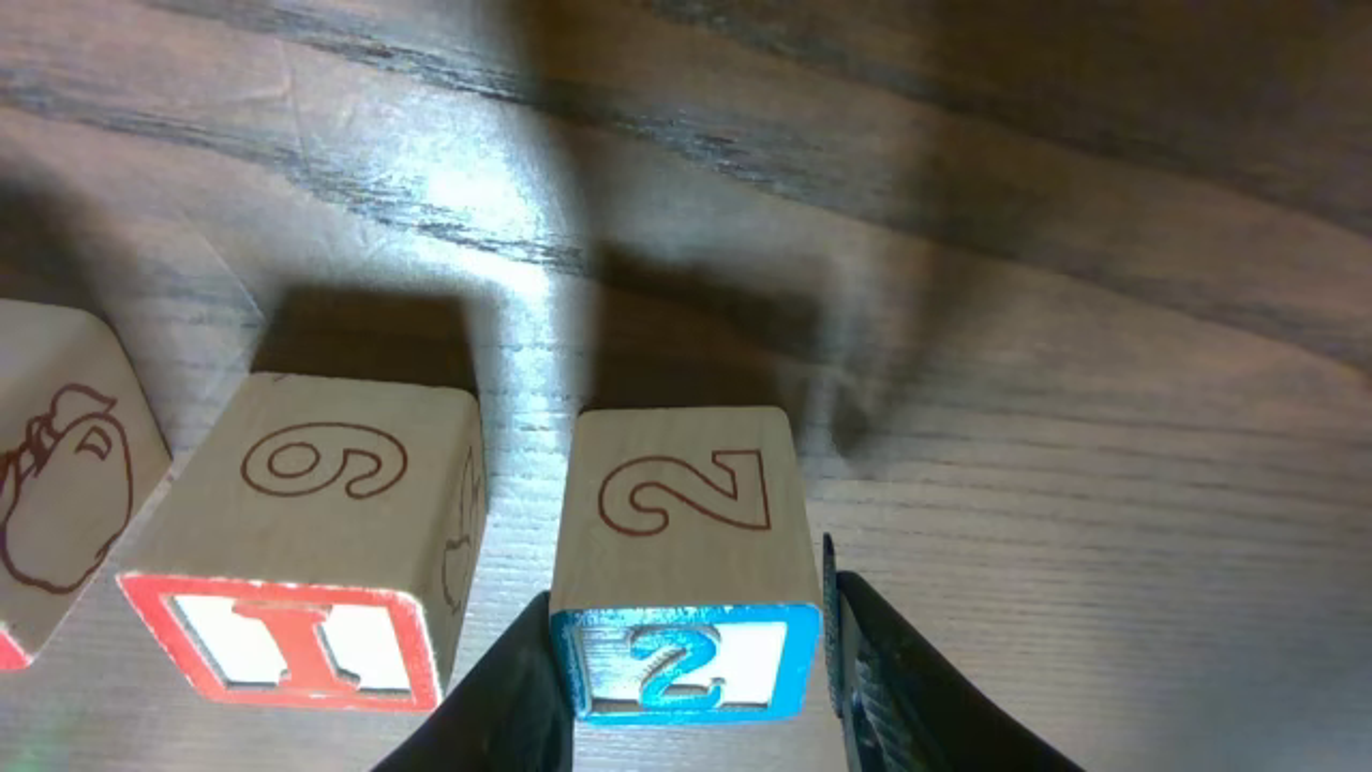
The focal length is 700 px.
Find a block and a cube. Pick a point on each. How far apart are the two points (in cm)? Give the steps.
Block: at (296, 569), depth ~ 7.1 cm
Cube: at (82, 462), depth ~ 8.2 cm
Difference across the image ~ 3.3 cm
Depth difference = 8.2 - 7.1 = 1.1 cm
Straight-line distance = sqrt(difference across the image**2 + depth difference**2) = sqrt(3.3**2 + 1.1**2) = 3.5 cm
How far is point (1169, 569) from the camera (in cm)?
12.3
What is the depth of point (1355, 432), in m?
0.100
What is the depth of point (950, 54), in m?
0.064
